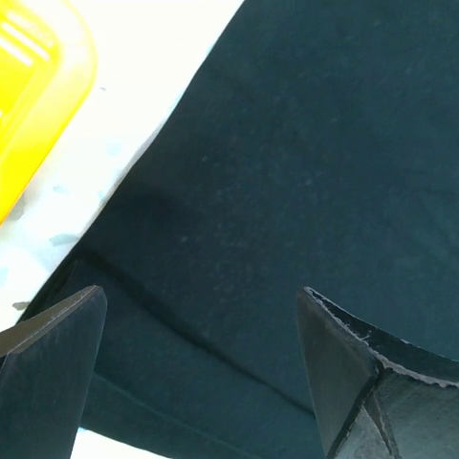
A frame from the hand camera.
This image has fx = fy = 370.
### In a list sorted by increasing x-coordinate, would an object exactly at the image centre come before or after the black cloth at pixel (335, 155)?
before

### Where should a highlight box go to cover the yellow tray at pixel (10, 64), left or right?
left

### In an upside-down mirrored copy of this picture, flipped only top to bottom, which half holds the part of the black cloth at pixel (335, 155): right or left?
right

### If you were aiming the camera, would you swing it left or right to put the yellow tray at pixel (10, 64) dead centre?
left

